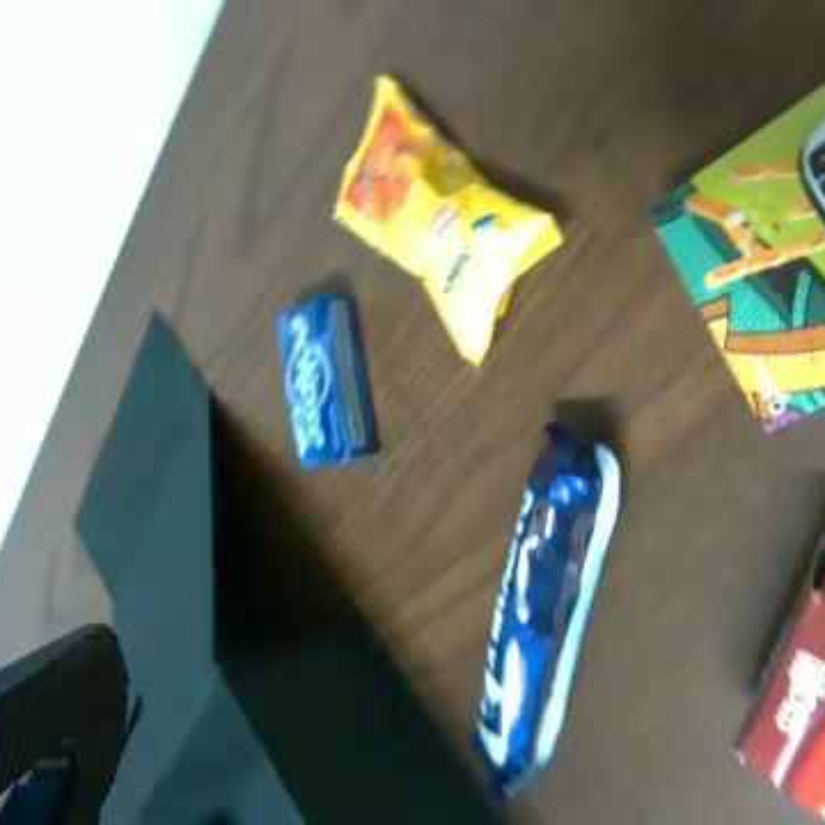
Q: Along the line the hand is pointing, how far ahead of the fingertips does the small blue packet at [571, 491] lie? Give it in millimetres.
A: approx. 152 millimetres
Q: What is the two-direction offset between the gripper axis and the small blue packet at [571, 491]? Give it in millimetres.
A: 32 millimetres right and 62 millimetres down
